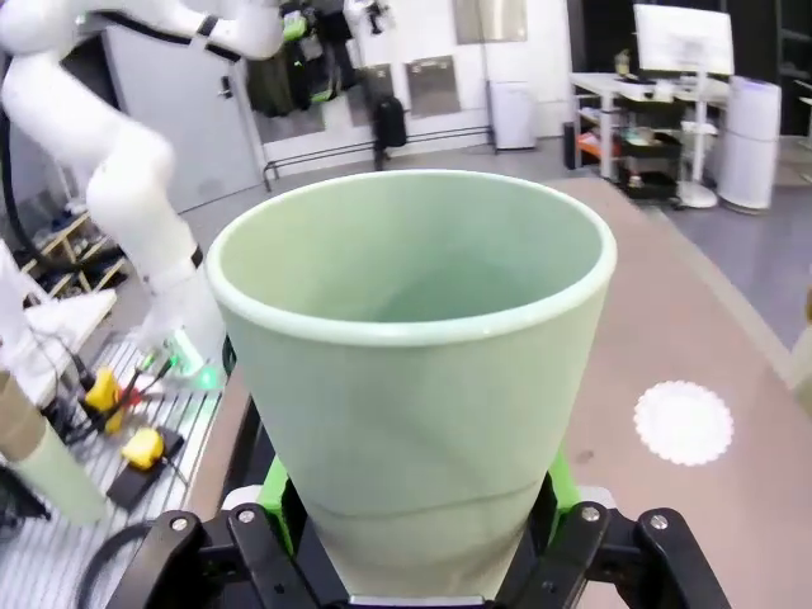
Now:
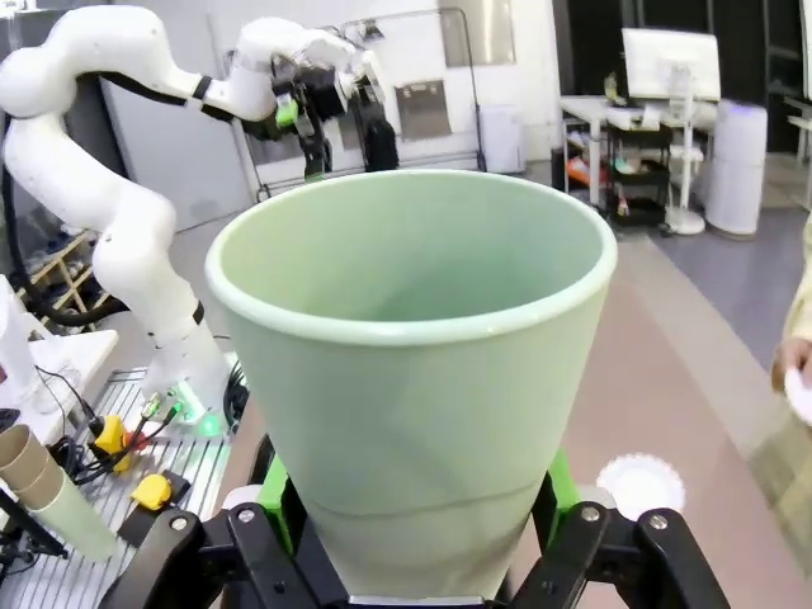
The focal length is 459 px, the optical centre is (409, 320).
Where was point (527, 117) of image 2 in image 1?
[538, 94]
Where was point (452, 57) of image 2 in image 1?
[462, 34]
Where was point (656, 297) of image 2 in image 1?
[671, 270]
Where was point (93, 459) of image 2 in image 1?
[84, 419]
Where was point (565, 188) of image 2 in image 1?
[576, 164]
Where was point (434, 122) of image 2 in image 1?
[444, 99]
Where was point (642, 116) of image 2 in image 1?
[654, 89]
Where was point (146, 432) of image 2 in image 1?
[139, 385]
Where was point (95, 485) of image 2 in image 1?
[86, 445]
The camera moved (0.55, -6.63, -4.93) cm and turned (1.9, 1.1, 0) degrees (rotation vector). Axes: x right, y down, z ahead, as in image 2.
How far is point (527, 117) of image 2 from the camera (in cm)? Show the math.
Same point in image 1: (538, 94)
Lens distortion: too large to triangulate
Depth ≈ 371.6 cm
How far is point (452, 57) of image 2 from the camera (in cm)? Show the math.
Same point in image 1: (462, 34)
Lens distortion: too large to triangulate
Depth ≈ 341.0 cm
